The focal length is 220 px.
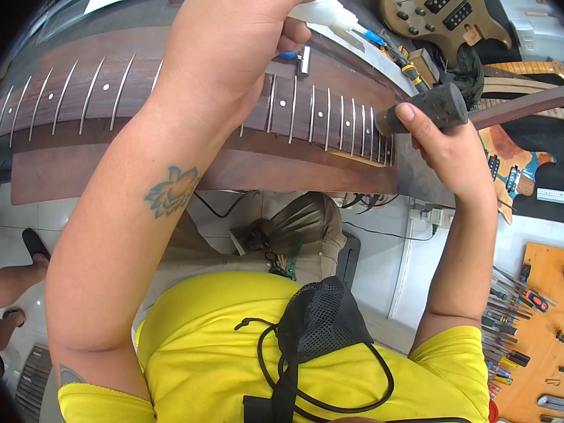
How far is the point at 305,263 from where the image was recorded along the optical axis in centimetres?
50.4

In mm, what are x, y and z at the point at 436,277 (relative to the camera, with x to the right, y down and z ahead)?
(247, 105, 271)

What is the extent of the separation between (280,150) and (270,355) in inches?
8.89

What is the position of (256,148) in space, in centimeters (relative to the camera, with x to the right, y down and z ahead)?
(-2.4, -5.9, 19.6)

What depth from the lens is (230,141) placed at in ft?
0.601

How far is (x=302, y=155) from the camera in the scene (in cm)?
21.9

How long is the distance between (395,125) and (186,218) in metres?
0.417

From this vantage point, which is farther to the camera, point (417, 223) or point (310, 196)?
point (417, 223)

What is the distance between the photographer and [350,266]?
3.218ft

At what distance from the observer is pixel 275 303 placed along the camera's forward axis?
30.4 cm

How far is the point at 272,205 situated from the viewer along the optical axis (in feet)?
3.480

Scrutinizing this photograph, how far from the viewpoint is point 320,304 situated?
0.238 metres

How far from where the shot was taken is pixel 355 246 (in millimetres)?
985

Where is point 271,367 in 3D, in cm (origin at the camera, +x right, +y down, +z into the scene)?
(-1.4, 16.6, 18.9)

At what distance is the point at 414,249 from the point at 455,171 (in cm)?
72.3

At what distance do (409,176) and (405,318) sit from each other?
70.8cm

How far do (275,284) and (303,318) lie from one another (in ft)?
0.521

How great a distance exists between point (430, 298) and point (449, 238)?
0.130 meters

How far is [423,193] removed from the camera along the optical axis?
382mm
